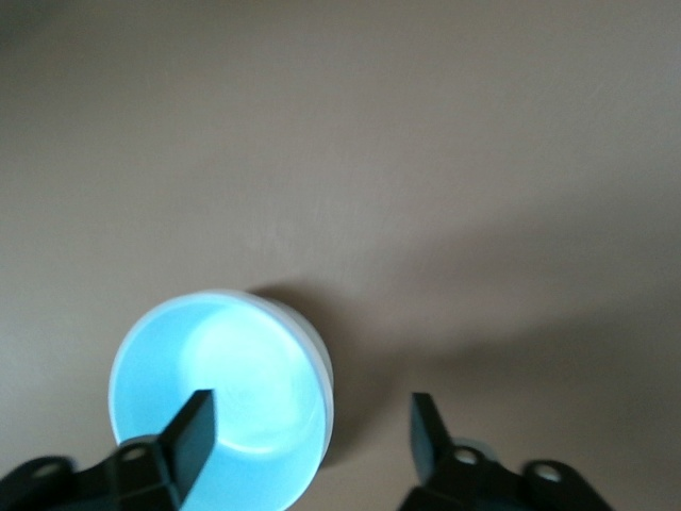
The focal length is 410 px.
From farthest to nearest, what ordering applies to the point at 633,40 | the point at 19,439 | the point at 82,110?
the point at 19,439 → the point at 82,110 → the point at 633,40

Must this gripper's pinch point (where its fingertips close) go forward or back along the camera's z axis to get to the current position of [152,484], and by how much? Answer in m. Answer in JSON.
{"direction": "back", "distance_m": 0.068}

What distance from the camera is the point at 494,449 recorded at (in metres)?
0.24

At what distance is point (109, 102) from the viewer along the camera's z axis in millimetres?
286

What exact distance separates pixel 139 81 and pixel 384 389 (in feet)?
0.86

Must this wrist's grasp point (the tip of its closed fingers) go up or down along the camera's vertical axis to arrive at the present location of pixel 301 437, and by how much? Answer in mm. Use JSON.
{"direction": "down", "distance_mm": 46}

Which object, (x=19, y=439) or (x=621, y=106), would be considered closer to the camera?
(x=621, y=106)

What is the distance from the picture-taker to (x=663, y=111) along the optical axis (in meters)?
0.21

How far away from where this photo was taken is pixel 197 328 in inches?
10.03

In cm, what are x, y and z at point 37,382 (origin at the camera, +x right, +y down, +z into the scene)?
(-23.3, 9.6, 31.0)

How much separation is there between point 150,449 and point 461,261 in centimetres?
18.4

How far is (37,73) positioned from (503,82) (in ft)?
1.06

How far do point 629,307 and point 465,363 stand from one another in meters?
0.09

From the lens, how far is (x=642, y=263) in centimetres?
22.0

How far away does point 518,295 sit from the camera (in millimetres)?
234

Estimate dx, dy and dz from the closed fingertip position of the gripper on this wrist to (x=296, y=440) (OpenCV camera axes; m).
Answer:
(-0.017, 0.049, 0.080)

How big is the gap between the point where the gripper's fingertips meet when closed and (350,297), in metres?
0.10

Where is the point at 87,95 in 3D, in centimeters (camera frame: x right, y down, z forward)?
(-18.2, -11.5, 29.0)

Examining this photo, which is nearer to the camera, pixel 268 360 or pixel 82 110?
pixel 268 360

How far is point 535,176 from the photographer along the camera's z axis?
9.03 inches

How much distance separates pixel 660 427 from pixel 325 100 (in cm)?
26.5

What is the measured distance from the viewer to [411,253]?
0.809 ft

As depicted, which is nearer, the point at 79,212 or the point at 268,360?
the point at 268,360

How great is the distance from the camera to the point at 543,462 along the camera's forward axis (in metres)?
0.10

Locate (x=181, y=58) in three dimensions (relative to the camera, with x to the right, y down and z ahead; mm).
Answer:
(-108, -133, 273)

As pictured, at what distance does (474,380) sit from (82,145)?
30.9cm

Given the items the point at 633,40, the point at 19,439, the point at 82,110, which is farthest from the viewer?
the point at 19,439
